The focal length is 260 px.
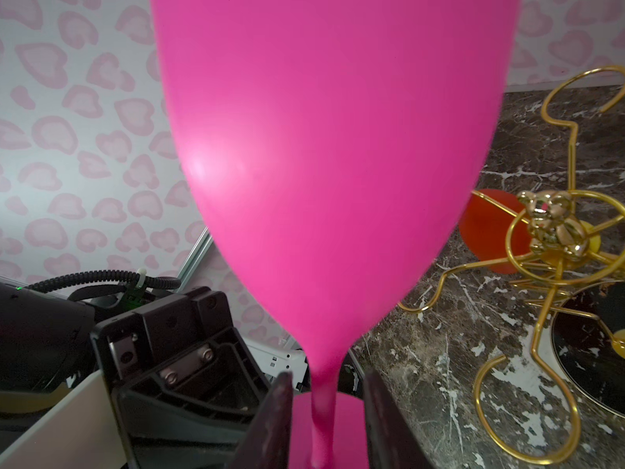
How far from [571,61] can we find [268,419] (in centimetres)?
77.4

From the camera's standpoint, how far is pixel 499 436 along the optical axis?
36.7cm

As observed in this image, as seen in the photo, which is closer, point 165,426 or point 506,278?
point 165,426

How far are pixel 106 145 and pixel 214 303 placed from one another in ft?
1.98

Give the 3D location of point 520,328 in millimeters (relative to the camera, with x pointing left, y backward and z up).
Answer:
(-333, -401, -139)

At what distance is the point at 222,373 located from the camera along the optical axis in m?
0.16

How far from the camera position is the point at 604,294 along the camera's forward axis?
0.33 metres

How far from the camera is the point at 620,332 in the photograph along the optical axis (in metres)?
0.30

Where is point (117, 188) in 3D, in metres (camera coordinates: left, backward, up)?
(0.445, -0.624, 0.097)

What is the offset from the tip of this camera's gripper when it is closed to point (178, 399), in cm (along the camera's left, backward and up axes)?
(7.1, -3.7, -2.4)

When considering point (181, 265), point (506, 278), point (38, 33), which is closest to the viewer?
point (506, 278)

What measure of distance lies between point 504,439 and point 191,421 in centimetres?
45.2

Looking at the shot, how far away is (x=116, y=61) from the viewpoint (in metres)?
0.55

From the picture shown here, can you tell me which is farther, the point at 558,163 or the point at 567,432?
the point at 558,163

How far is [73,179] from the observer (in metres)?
0.59

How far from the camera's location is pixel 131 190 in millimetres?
632

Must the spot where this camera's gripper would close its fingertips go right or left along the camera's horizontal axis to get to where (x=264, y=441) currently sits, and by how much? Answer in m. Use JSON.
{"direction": "left", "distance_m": 0.017}

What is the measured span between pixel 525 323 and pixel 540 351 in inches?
1.58

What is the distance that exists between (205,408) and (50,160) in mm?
697

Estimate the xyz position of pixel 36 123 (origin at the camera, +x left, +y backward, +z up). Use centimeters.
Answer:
(54.4, -54.5, 20.4)

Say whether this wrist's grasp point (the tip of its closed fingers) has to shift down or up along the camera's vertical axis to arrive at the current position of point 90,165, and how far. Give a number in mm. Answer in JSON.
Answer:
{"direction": "up", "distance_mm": 190}

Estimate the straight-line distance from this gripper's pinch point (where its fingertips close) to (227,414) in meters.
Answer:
0.06

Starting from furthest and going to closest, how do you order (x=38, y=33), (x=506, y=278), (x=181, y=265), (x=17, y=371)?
(x=181, y=265) > (x=38, y=33) > (x=506, y=278) > (x=17, y=371)

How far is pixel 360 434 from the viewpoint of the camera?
0.10 meters

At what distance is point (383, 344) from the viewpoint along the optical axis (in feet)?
1.94

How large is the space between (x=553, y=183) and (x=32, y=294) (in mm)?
688

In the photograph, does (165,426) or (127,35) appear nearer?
(165,426)
